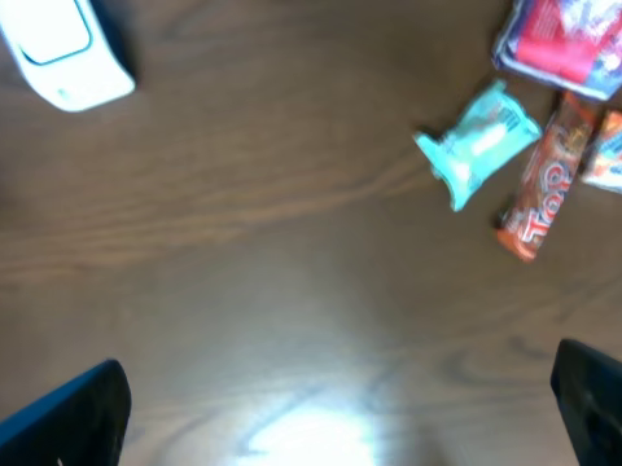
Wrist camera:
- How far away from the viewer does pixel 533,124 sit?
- Approximately 43.3 cm.
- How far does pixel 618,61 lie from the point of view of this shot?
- Approximately 39.1 cm.
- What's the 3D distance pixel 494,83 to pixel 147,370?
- Approximately 48.1 cm.
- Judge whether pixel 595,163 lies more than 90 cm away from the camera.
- No.
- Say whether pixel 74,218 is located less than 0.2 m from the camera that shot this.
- No.
